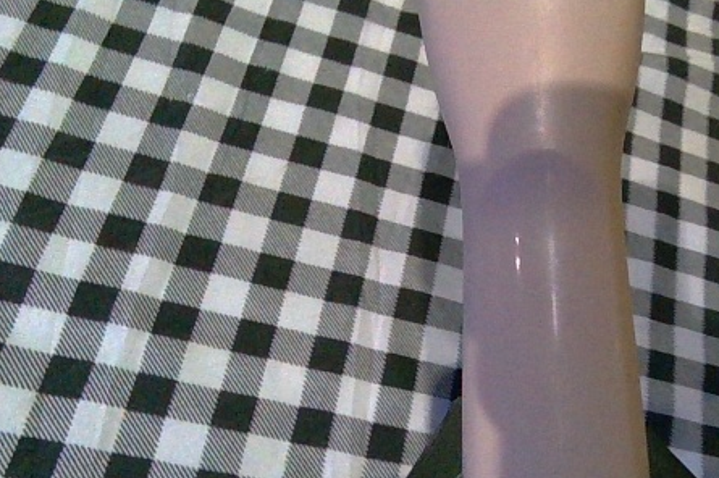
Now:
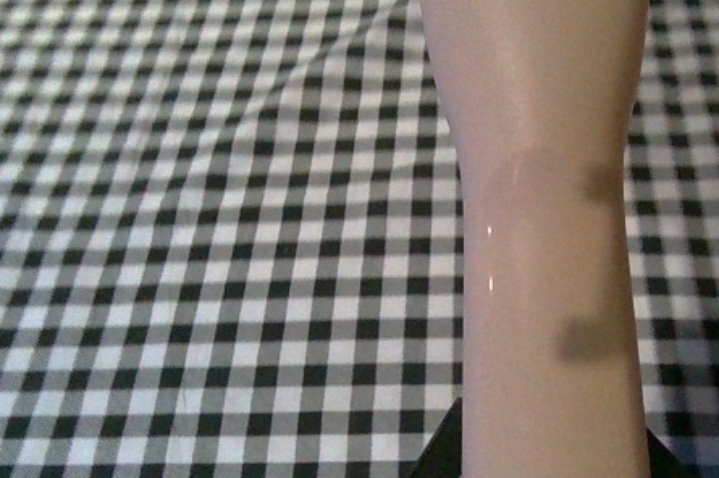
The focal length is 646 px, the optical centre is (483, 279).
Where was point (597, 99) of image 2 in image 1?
moved
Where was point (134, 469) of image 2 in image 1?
[310, 331]
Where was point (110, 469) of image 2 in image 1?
[272, 322]
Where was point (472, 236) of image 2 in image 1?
moved
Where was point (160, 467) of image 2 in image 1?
[349, 338]
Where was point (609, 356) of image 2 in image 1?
moved
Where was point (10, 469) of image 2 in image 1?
[108, 284]
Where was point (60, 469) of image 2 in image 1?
[193, 304]
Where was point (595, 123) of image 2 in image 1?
moved
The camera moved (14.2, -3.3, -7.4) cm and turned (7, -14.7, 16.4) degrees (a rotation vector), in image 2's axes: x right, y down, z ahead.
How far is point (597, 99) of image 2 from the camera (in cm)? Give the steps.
Same point in image 1: it moved, so can't triangulate
Depth by eye: about 9.0 cm
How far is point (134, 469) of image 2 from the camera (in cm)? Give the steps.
Same point in image 1: (310, 331)
Lens distortion: small
Corrected for the turn = (310, 331) rotated by (-7, 14.7, -16.4) degrees = (508, 431)
Disparity in x = 508 - 134 = 374 px
Pixels from centre = 508 - 483 = 25 px
Depth = (focal length * move right - pixels from centre * move ahead) / disparity = (646 * 14.2 - 25 * (-7.4)) / 374 = (9173.2 - (-185)) / 374 = 9358.2 / 374 = 25.0 cm
